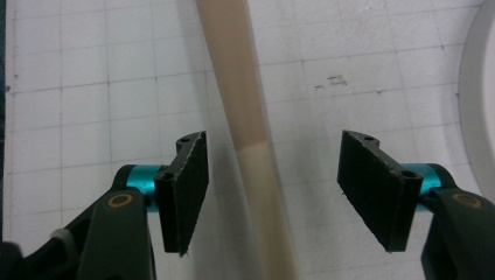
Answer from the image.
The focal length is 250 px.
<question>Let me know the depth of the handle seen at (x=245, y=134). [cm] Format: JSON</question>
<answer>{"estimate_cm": 11.2}</answer>
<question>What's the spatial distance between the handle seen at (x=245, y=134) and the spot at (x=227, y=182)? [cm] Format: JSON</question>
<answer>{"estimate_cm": 2.4}</answer>
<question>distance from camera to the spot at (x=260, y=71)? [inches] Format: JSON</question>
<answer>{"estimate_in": 4.9}</answer>
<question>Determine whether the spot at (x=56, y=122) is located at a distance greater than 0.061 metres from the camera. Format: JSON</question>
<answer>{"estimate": true}</answer>
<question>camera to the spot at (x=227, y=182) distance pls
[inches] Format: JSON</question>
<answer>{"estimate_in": 4.6}</answer>
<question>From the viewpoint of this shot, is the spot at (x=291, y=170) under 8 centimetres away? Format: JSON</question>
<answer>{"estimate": false}</answer>
